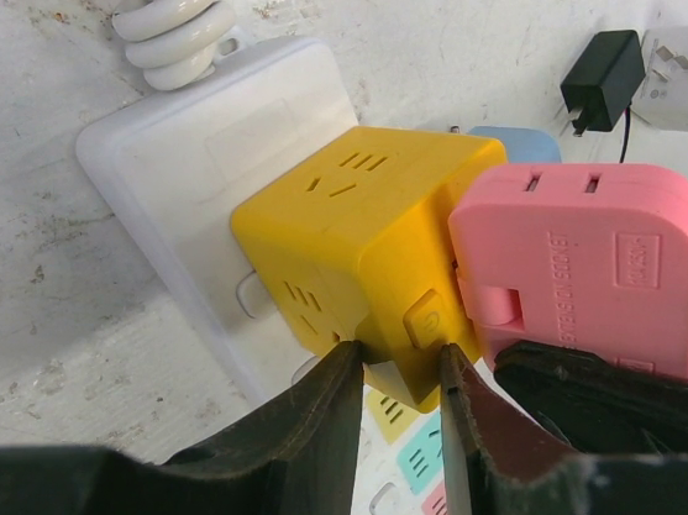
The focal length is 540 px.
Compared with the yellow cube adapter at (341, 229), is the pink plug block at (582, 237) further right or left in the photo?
Right
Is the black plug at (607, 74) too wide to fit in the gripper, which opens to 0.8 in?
Yes
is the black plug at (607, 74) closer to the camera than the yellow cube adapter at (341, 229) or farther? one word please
Farther
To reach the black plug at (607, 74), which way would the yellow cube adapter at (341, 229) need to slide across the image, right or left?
Right
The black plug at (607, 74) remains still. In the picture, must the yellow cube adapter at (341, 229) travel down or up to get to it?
Up
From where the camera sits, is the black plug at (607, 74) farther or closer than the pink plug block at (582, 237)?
Farther
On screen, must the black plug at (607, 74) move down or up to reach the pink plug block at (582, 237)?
Down
